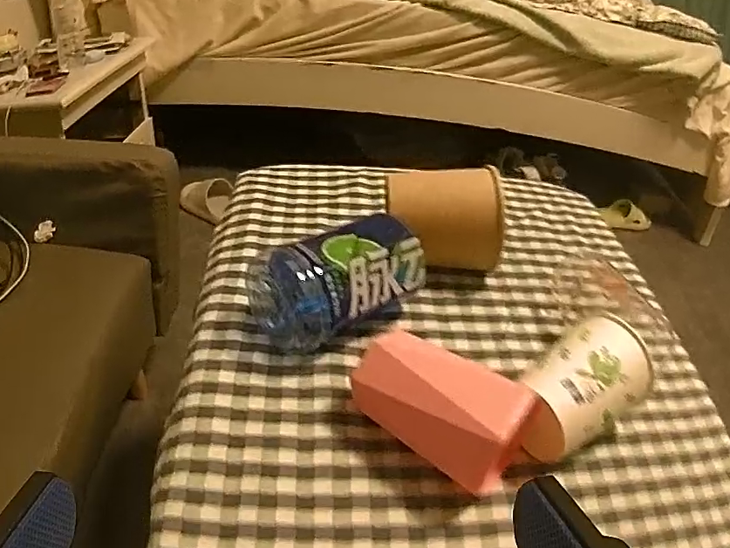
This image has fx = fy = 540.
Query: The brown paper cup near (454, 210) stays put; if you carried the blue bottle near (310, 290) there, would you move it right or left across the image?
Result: right
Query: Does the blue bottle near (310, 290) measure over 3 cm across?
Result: Yes
